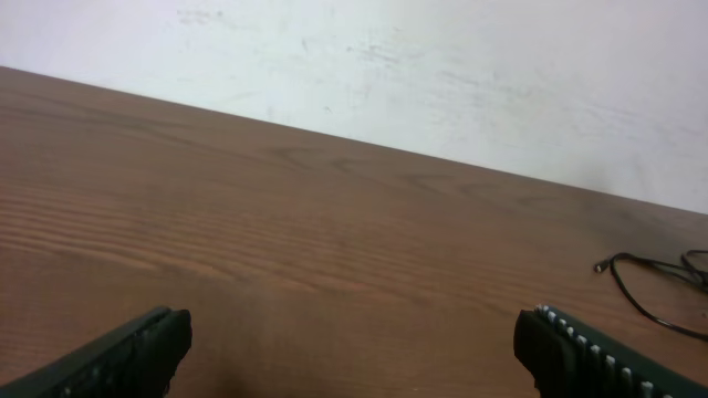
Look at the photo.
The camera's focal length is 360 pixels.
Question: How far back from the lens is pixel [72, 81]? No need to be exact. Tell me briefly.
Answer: The depth at pixel [72, 81] is 54 cm.

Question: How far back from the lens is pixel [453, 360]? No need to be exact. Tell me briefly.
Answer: The depth at pixel [453, 360] is 29 cm.

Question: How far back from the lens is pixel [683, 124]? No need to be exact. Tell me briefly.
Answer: The depth at pixel [683, 124] is 63 cm.

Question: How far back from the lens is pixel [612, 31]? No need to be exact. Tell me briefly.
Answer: The depth at pixel [612, 31] is 54 cm.

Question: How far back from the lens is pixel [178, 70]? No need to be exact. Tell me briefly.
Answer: The depth at pixel [178, 70] is 54 cm.

